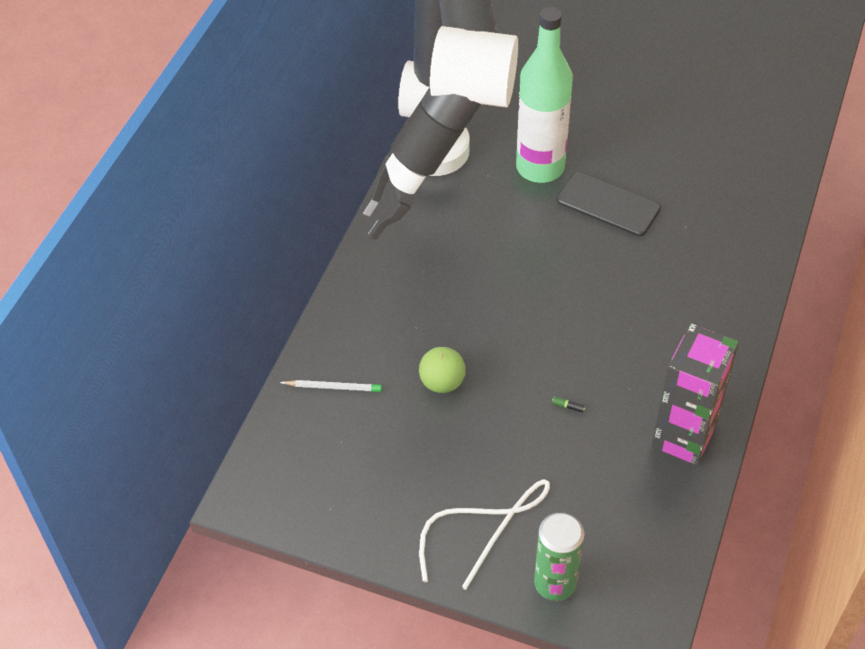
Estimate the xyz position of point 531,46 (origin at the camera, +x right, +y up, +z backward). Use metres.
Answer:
(0.166, 0.468, -2.340)

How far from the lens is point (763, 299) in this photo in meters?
2.01

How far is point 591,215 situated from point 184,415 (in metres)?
0.77

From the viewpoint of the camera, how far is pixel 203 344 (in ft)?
7.65

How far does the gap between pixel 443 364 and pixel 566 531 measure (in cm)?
33.8

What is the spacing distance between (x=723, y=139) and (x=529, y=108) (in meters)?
0.36

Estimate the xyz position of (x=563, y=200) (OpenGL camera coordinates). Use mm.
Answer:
(199, 189, -2117)

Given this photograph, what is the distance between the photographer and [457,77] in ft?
5.26

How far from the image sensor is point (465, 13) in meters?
1.64

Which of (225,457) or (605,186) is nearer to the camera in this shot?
(225,457)

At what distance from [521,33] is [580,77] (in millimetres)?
145

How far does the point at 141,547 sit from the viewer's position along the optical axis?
2318 mm

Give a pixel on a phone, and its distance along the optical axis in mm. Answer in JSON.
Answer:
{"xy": [608, 204], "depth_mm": 2111}

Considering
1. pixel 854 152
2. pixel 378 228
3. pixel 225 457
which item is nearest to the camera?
pixel 378 228

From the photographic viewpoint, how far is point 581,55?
232.5cm

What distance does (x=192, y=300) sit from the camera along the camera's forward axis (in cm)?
223.6

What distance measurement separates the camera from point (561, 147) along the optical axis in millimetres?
2107

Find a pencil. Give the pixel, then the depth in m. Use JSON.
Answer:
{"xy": [335, 386], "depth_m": 1.915}

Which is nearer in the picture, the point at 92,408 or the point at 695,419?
the point at 695,419
